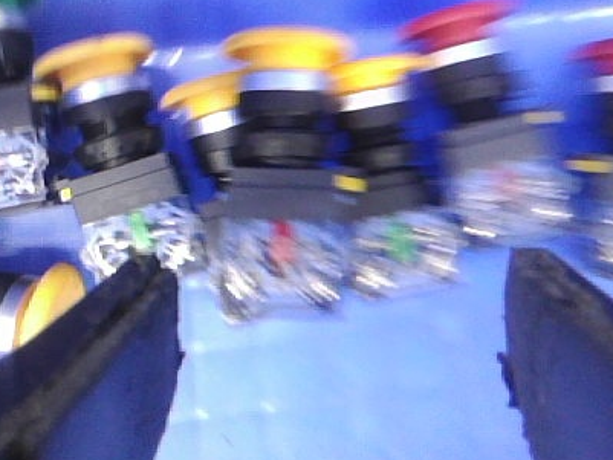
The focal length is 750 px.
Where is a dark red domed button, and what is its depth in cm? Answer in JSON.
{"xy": [459, 25], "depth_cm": 23.5}
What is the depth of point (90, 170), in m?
0.235
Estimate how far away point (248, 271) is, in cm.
19.9
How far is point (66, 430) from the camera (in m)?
0.077
